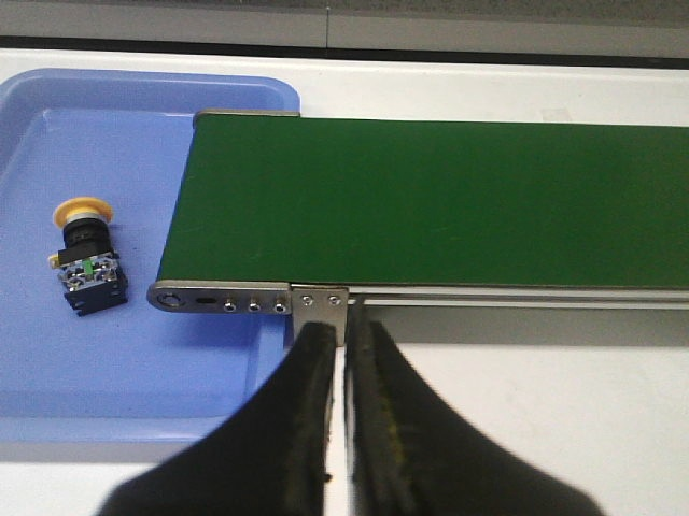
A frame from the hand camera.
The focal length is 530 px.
(1) Depth estimate for pixel 628,467, please. A rough figure will do.
Solution: 12in from the camera.
(2) What's the depth of pixel 457,167 in this frame? A rough figure will do.
Solution: It's about 15in away.
(3) What distance is pixel 135,413 from the camera at? A rough figure will do.
Solution: That's 13in.
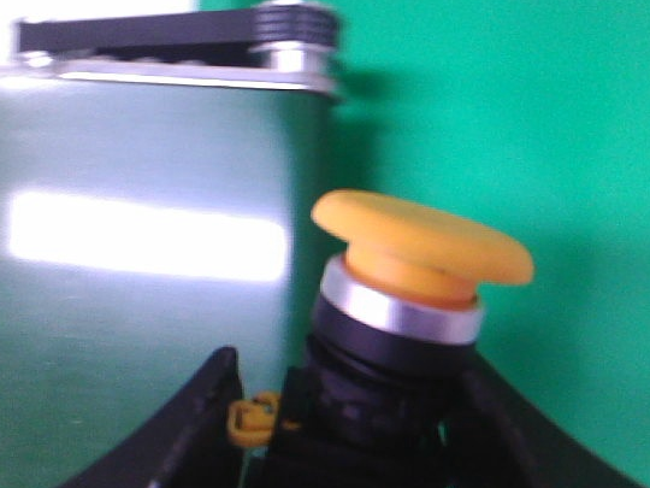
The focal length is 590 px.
(4) Depth estimate for pixel 632,393, please. A rough figure will do.
Solution: 9in from the camera.
(5) What's the depth of pixel 108,11 in this frame? A rough figure will do.
Solution: It's about 10in away.
(6) What distance is pixel 508,330 from the camera at? A rough figure will do.
Solution: That's 9in.
